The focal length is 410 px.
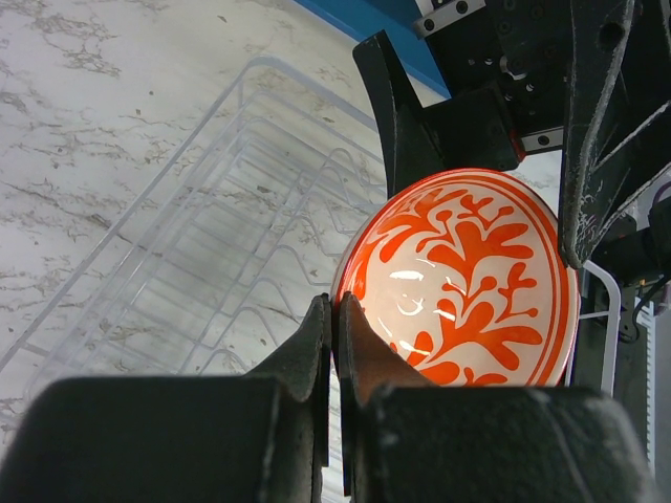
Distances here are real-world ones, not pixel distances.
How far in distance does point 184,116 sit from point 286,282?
203mm

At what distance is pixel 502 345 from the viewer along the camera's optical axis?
0.185 meters

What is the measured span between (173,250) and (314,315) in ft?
0.963

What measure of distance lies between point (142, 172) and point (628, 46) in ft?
1.237

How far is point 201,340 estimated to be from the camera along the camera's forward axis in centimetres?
35.4

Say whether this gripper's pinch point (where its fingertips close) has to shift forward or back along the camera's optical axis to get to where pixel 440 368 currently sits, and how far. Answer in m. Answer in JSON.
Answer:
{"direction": "forward", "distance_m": 0.035}

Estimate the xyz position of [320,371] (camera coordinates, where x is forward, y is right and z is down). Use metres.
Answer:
(0.081, -0.004, 0.023)

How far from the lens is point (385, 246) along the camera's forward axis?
17.2 cm

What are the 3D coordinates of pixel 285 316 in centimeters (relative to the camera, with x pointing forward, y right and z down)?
(38.8, -5.3, 6.0)

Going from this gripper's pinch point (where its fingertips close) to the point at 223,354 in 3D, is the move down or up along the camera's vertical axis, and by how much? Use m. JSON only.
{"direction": "down", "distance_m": 0.070}

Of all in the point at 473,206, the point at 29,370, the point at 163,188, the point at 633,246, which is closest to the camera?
the point at 473,206

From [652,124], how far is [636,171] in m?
0.021

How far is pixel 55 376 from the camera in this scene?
309mm

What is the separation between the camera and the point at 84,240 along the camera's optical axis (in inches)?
13.73

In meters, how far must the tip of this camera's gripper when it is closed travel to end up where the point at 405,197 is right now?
0.047

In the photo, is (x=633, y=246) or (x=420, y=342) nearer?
(x=420, y=342)

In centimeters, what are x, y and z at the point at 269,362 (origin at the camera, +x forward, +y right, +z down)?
(8.8, -1.5, 2.3)

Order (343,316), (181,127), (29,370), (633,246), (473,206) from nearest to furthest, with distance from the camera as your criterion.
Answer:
1. (343,316)
2. (473,206)
3. (29,370)
4. (181,127)
5. (633,246)

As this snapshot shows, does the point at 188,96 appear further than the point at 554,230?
Yes

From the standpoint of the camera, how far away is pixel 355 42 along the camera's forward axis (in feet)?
1.800

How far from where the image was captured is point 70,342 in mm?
320

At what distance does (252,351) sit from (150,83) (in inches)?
11.57

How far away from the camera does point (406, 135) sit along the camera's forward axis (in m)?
0.226

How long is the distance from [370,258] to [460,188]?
0.045m

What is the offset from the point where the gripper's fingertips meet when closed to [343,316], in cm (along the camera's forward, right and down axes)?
(-3.1, 0.2, 0.0)

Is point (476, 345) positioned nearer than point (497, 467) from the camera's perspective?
No

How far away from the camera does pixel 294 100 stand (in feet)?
1.574
